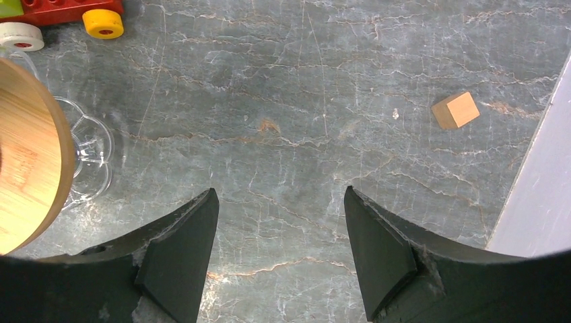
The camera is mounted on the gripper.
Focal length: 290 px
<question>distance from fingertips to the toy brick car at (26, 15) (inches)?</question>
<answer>9.4 in</answer>
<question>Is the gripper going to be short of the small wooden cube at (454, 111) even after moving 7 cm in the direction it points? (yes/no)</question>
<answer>yes</answer>
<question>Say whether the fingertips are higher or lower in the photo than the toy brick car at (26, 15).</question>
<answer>lower</answer>
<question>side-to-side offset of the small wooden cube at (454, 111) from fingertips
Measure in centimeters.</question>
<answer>15.7 cm to the right</answer>
